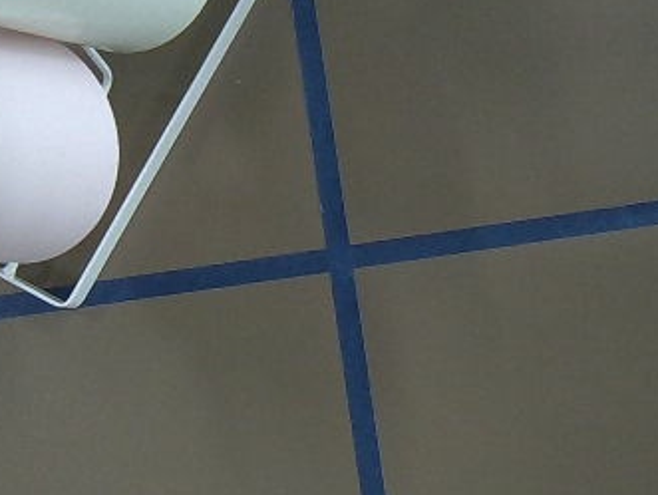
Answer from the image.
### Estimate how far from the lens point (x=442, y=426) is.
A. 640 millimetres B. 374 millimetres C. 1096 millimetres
B

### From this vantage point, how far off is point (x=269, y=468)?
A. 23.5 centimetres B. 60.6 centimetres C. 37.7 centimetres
C

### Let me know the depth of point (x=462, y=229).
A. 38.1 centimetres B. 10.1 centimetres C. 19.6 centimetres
A

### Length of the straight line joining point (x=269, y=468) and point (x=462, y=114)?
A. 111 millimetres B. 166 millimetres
B

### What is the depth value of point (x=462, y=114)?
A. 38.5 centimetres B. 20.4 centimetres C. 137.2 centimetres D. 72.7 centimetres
A

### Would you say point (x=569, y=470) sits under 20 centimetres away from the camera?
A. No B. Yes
A

